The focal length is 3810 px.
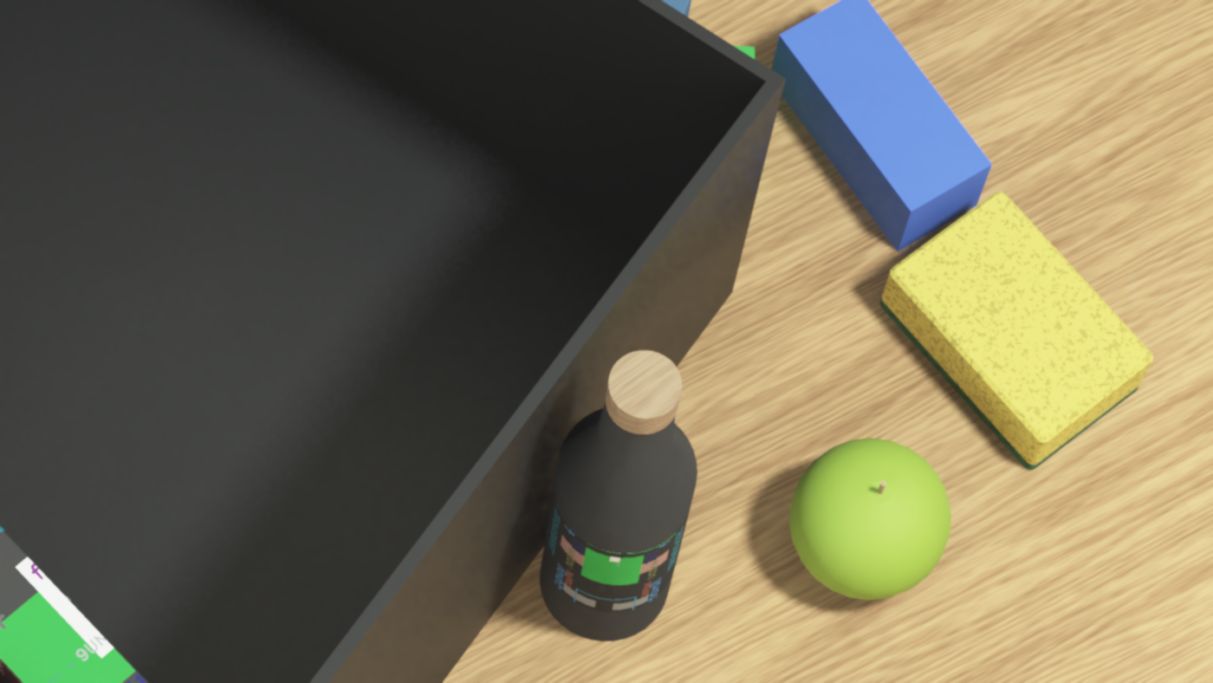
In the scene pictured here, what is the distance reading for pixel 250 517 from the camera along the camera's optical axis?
1753mm

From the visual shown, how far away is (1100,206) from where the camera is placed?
1852 mm

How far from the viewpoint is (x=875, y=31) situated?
1830mm

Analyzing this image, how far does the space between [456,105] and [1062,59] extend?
30.4 cm

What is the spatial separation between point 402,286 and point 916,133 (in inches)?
10.01

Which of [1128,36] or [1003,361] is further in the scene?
[1128,36]

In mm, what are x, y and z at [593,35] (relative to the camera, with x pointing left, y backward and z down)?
(6, -1680, -135)

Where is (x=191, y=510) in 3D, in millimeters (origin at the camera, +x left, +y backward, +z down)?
(190, -1752, 78)

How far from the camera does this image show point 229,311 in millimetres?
1793

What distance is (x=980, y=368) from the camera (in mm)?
1771

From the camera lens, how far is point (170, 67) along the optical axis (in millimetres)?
1842

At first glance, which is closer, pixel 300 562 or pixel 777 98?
pixel 777 98

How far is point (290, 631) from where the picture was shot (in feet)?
5.682

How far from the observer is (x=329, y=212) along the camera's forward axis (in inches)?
71.55

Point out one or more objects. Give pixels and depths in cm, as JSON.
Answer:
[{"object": "bottle", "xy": [619, 505], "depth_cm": 160.5}]

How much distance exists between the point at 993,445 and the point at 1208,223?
0.534ft

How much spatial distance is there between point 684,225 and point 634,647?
0.769 feet

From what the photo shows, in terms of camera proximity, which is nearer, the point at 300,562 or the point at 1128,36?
the point at 300,562
